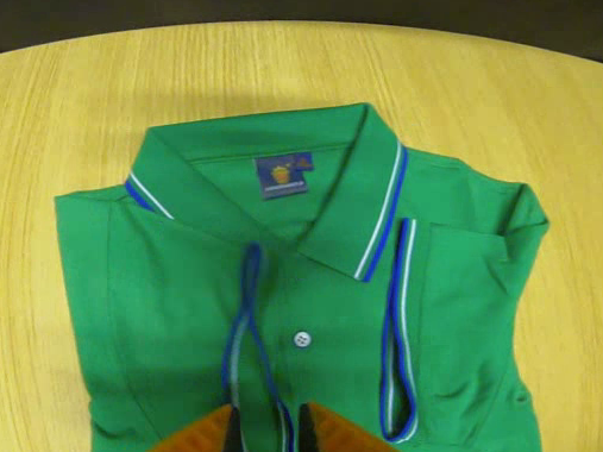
**From where this photo was taken, how far away is the spot at pixel (117, 48)?**
9.5 in, roughly.

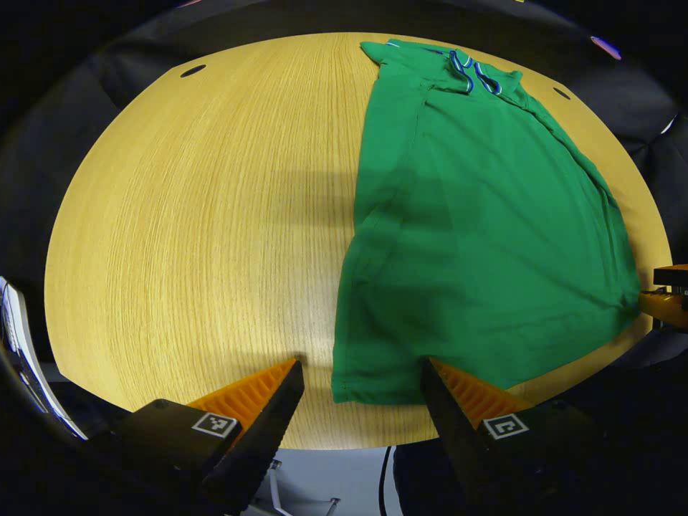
**From where this photo was taken, how far away is the spot at pixel (494, 247)?**
5.4 in, roughly.

